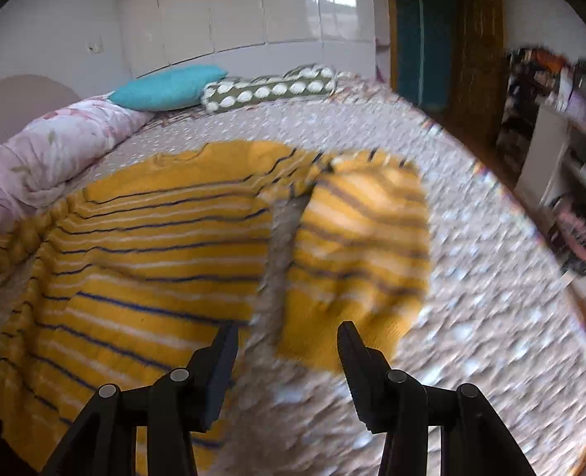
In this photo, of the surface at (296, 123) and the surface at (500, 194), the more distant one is the surface at (296, 123).
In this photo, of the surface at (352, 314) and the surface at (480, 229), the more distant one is the surface at (480, 229).
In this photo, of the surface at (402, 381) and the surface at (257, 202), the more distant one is the surface at (257, 202).
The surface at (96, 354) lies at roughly 15.1 centimeters from the camera.
